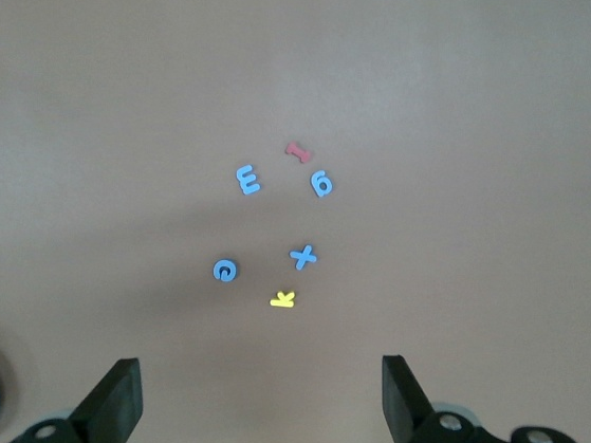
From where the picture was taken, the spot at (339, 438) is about 63.6 cm away.
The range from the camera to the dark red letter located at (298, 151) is 55.8 cm.
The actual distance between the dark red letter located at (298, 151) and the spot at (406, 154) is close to 14.8 cm.
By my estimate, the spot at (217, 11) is 53.1 cm from the camera.
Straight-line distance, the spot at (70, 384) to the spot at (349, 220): 49.4 cm.
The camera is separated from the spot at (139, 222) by 58.0 cm.
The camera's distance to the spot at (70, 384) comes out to 62.4 cm.
